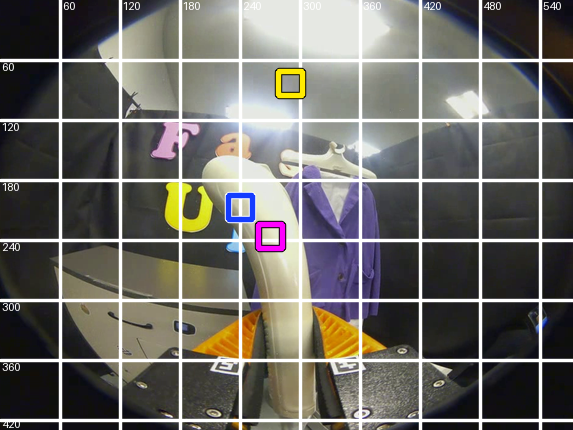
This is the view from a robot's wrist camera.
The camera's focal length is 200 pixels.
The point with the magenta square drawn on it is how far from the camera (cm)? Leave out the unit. 11.8
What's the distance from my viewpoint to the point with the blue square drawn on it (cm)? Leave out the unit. 12.4
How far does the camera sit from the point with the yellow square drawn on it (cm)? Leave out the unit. 177.8
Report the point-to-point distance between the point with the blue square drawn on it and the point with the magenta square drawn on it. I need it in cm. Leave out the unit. 2.9
